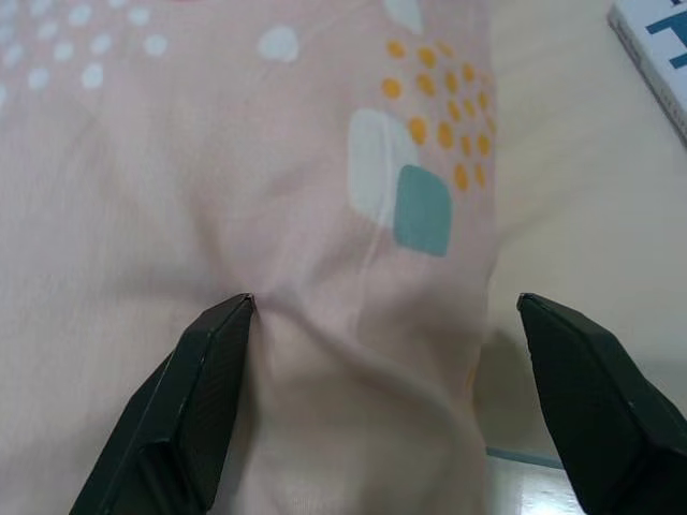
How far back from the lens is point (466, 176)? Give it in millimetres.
It's about 133 millimetres away.
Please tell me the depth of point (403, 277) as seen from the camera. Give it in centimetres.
9.4 centimetres from the camera.
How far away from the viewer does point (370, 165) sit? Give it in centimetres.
I'd say 9.6 centimetres.
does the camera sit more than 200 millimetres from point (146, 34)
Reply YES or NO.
NO
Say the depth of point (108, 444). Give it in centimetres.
That's 6.5 centimetres.
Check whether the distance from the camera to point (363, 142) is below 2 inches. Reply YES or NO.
NO
